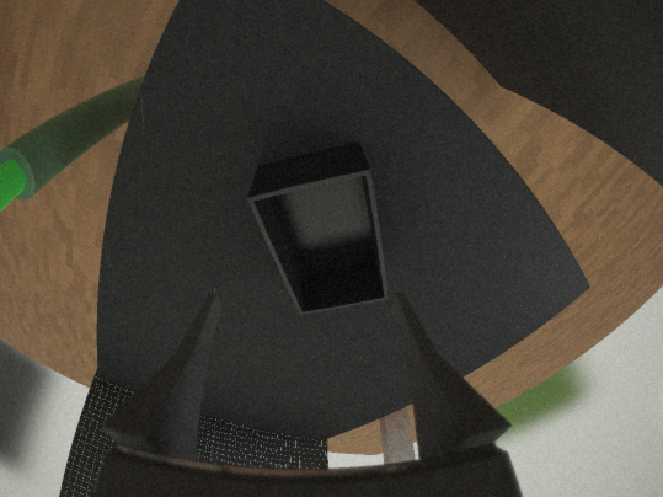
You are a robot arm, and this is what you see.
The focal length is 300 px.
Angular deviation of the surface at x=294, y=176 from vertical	0 degrees
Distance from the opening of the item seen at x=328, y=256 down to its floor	6.4 cm
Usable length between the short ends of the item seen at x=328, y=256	16.3 cm
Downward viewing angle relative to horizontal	50 degrees
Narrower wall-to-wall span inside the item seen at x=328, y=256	10.2 cm
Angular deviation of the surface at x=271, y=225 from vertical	1 degree
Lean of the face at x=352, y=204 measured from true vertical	90 degrees
